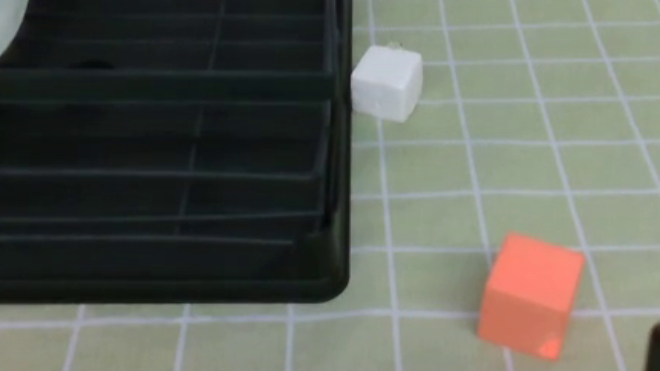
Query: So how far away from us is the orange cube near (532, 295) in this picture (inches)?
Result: 16.5 inches
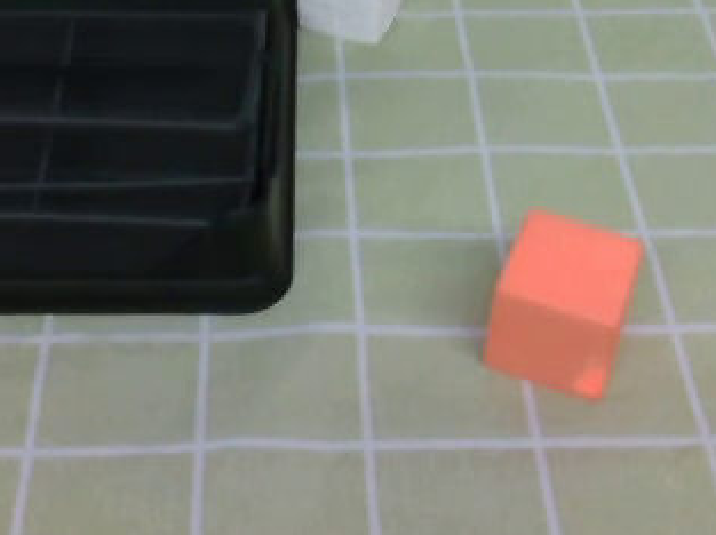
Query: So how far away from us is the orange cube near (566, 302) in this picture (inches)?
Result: 16.5 inches
